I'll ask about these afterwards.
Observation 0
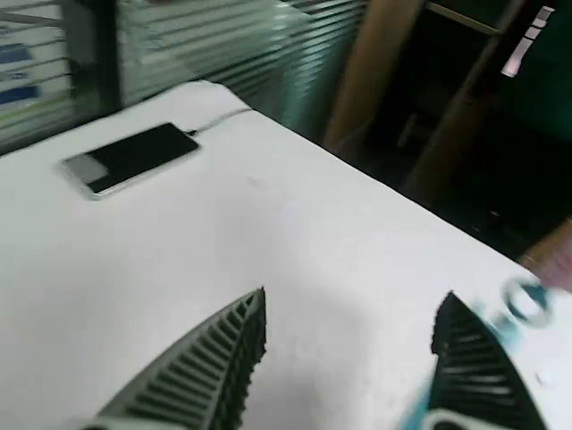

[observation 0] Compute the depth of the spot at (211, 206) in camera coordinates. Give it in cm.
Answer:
It's 51.6 centimetres away.
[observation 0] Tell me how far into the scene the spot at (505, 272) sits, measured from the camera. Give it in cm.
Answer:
The depth is 54.9 centimetres.
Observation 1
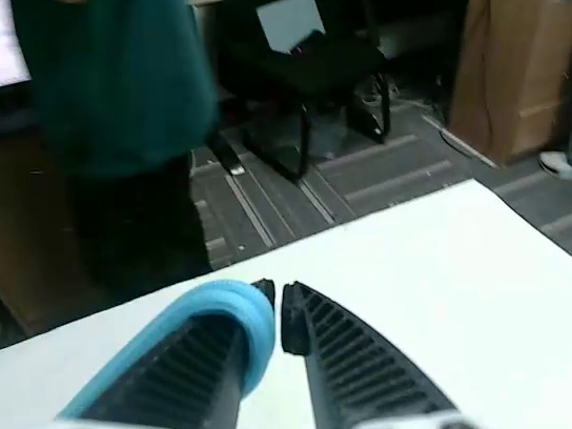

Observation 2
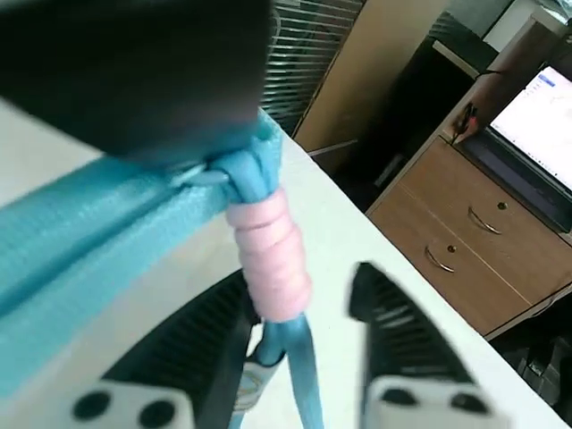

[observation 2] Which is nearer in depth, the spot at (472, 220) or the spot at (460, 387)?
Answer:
Looks like the spot at (460, 387).
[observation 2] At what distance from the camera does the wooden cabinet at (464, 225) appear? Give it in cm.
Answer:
Somewhere near 124.9 centimetres.
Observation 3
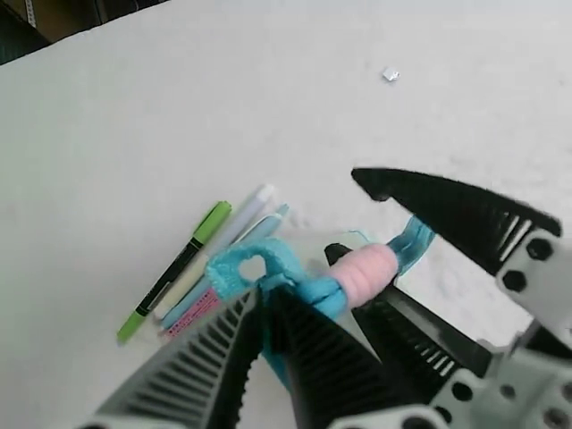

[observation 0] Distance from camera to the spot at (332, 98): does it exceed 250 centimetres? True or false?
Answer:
false
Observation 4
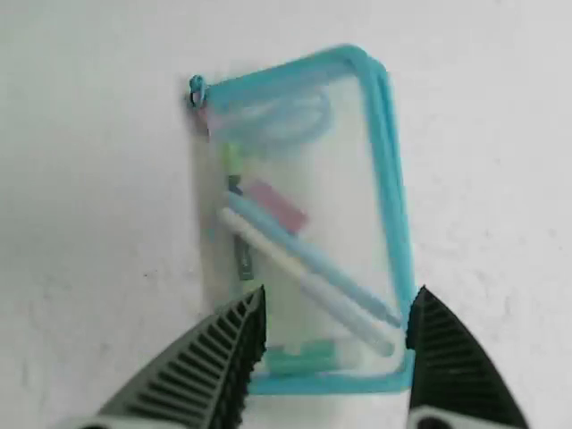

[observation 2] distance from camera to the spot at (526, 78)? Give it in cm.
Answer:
About 115.4 centimetres.
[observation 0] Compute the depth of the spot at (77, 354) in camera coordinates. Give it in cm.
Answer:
I'd estimate 34.2 centimetres.
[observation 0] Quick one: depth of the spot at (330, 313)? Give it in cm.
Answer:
About 43.4 centimetres from the camera.
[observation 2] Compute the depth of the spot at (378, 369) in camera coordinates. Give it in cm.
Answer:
8.5 centimetres, roughly.
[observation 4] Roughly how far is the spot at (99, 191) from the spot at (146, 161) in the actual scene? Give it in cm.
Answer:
My estimate is 4.2 centimetres.
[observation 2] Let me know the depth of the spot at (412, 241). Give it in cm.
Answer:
Maybe 137.8 centimetres.
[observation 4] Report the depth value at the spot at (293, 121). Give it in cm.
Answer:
Somewhere near 34.1 centimetres.
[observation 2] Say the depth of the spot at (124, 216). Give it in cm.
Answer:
Depth: 7.6 centimetres.
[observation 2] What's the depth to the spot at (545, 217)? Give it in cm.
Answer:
Around 110.4 centimetres.
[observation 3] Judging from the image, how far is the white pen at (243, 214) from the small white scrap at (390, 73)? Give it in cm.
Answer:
Around 17.9 centimetres.
